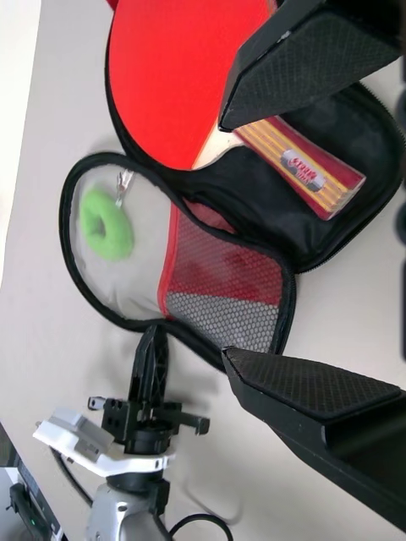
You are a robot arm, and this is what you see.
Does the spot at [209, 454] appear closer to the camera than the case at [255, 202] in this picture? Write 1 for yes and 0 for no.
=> 0
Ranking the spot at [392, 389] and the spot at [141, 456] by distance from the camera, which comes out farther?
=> spot at [141, 456]
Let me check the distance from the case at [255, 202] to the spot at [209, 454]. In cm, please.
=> 24.3
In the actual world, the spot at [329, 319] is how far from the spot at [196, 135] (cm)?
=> 17.0
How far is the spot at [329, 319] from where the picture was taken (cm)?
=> 22.9
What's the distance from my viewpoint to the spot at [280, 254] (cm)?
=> 23.4
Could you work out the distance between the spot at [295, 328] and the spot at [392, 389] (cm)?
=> 17.6
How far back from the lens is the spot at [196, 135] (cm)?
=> 25.6
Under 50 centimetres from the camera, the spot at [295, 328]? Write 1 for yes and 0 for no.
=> 1
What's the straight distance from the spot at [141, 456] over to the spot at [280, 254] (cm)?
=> 20.3
